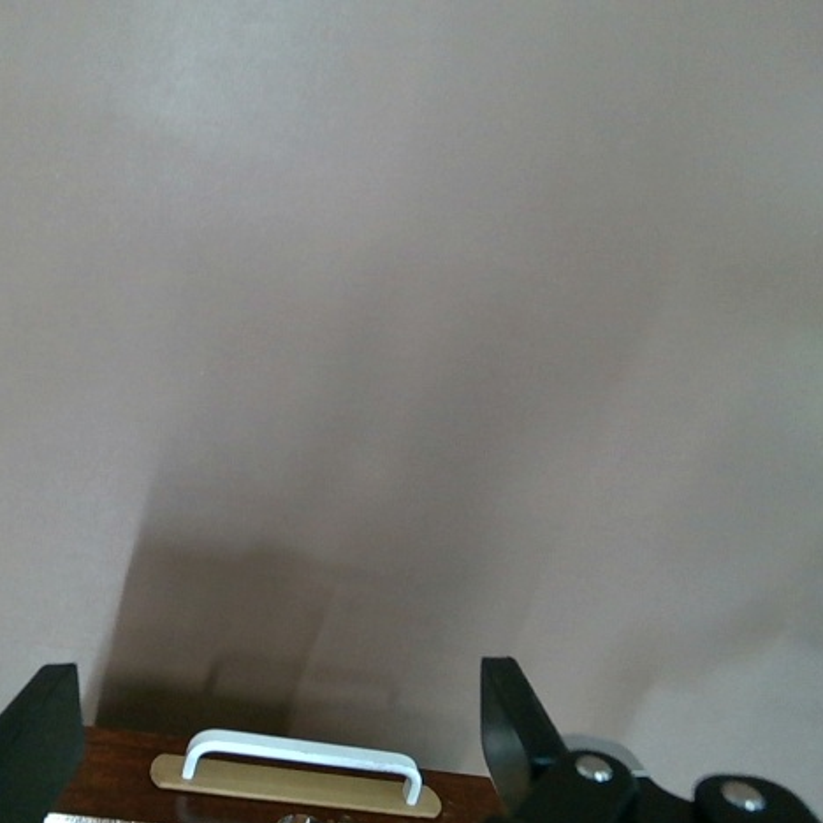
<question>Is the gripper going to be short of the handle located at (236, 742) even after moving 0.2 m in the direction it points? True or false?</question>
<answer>True.</answer>
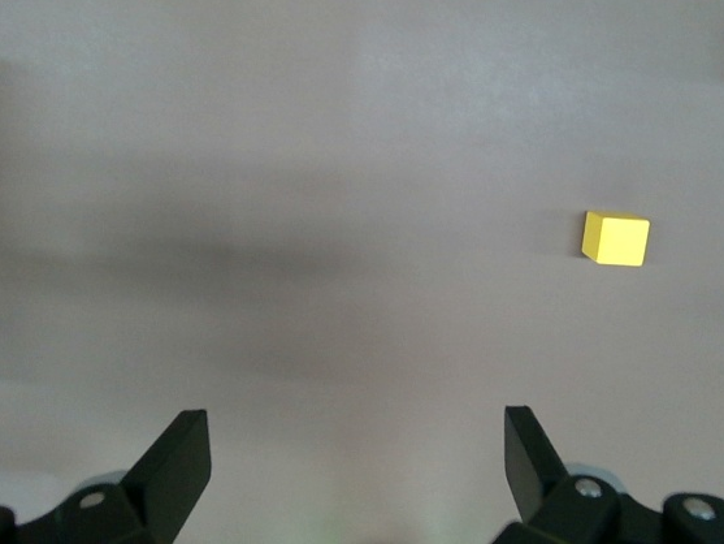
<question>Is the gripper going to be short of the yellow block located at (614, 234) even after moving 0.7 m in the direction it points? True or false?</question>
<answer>False.</answer>
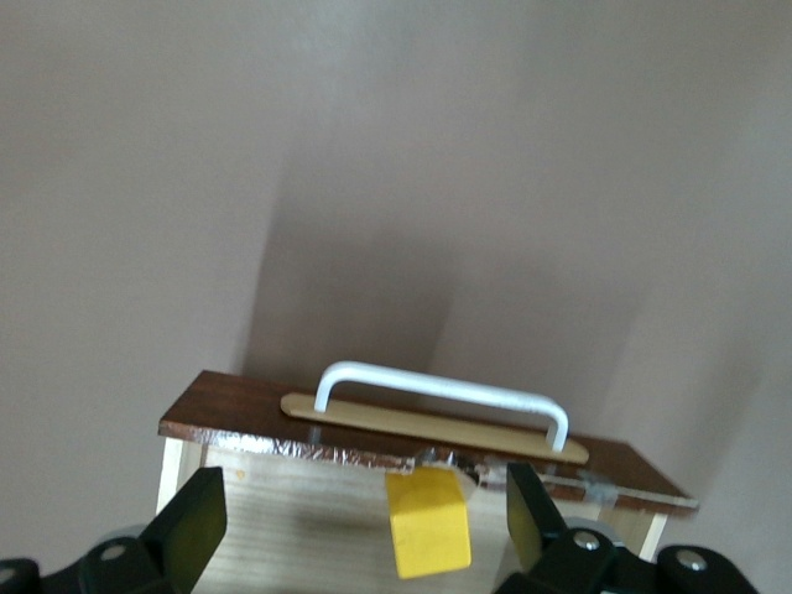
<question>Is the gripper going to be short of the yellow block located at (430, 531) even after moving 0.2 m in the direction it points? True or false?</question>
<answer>False.</answer>
